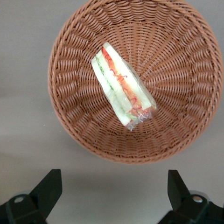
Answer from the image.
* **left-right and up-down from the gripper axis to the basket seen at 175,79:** Right: 98mm, up: 87mm.
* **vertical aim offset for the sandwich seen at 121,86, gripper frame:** Up: 76mm.
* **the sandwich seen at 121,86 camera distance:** 254mm.
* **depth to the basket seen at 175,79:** 338mm.
